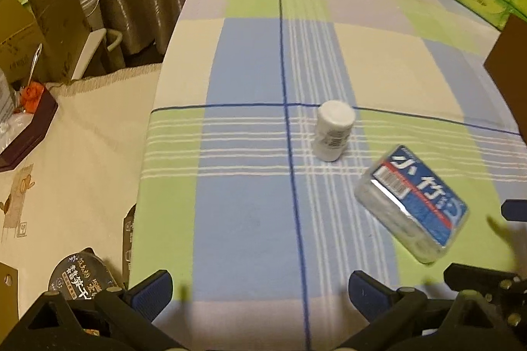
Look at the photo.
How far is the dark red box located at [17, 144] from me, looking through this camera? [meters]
Close to 0.524 m.
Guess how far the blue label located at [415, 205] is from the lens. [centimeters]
The blue label located at [415, 205] sits about 18.0 cm away.
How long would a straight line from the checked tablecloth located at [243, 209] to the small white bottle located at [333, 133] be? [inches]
Estimated: 3.4 in.
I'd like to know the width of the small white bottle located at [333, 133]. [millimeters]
Just about 26 mm.
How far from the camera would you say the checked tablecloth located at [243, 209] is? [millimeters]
The checked tablecloth located at [243, 209] sits about 210 mm away.
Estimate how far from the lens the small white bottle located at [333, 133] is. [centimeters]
Somewhere near 19.8 cm.
